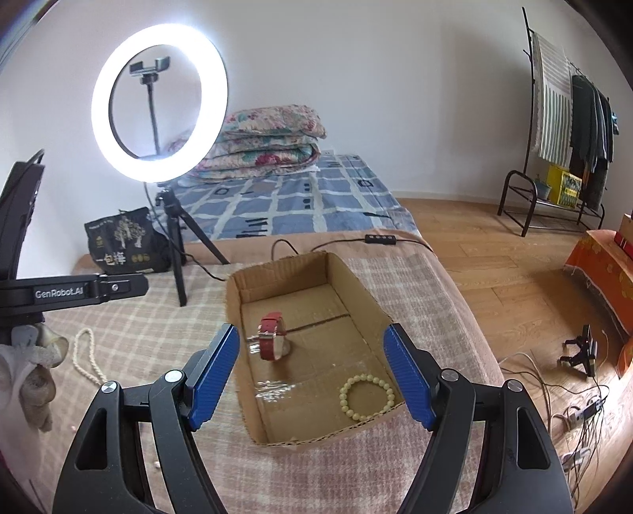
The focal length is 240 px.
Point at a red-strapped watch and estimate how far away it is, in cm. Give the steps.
Position in the image: (273, 345)
Edges: (269, 312), (276, 360)
Span in the image = sqrt((276 - 269)**2 + (360 - 312)**2) = 49 px
Real span ~ 5.7 cm
Depth = focal length * real span / span in the image = 240 * 5.7 / 49 = 27.9 cm
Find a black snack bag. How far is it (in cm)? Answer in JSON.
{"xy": [124, 243], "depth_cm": 42.5}
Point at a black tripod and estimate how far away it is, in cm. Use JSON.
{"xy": [174, 211], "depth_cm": 36.1}
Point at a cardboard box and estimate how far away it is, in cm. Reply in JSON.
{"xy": [335, 324], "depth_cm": 33.6}
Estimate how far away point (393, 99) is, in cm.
121.0
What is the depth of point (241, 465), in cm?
17.9
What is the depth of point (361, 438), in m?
0.20
